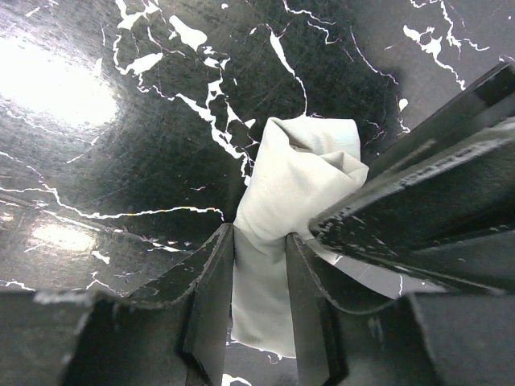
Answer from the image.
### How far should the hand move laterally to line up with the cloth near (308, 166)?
2.0 cm to the right.

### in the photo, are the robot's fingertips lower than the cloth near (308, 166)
Yes.

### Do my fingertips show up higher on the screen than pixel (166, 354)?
Yes.

